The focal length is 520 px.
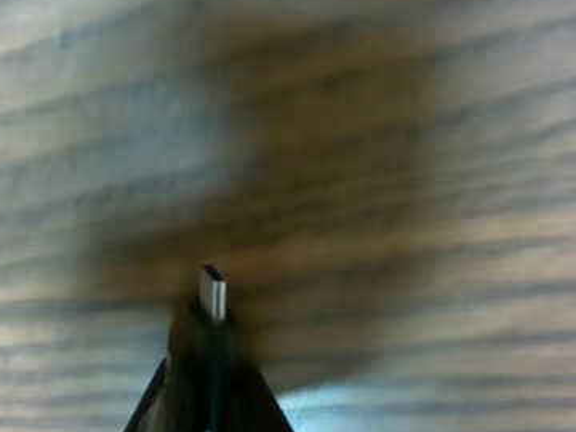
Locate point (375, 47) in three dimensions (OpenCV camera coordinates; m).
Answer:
(0.013, -0.026, 0.080)

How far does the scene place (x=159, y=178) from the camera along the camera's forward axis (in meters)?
0.09

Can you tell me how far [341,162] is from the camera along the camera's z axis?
0.09 m

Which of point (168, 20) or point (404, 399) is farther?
point (404, 399)

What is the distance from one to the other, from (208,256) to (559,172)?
0.191 ft

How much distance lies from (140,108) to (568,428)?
96 millimetres

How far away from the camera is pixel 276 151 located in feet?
0.28

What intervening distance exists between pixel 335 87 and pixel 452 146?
21mm

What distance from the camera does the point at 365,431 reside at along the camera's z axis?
0.335 ft

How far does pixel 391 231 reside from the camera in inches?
3.52

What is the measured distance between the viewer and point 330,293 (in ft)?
0.30

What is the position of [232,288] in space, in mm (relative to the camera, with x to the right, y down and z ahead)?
(-10, 13, 92)

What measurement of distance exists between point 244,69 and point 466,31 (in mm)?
34

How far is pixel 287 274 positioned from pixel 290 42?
0.127ft

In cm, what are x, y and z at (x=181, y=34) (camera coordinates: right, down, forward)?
(-1.7, -2.8, 7.9)

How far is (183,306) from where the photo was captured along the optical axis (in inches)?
3.67

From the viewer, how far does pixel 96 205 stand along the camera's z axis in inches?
3.42

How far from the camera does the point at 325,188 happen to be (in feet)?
0.28

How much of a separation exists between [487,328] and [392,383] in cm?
1.9
